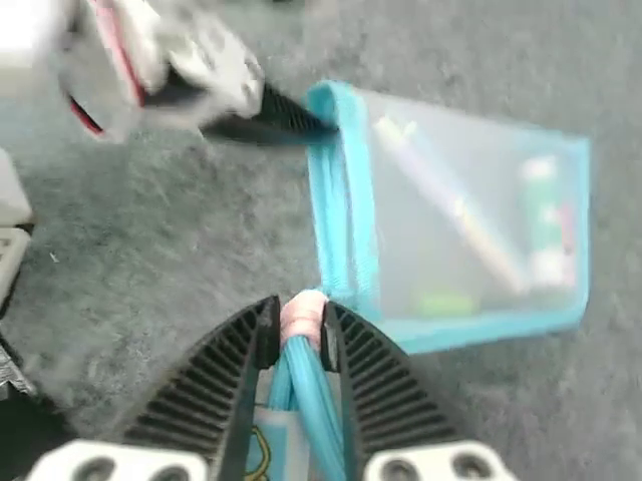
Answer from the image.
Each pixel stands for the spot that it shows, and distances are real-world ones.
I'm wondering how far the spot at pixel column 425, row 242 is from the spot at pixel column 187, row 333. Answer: around 15.3 cm
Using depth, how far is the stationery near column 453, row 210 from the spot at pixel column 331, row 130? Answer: around 8.6 cm
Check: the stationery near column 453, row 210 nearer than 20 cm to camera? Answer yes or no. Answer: no
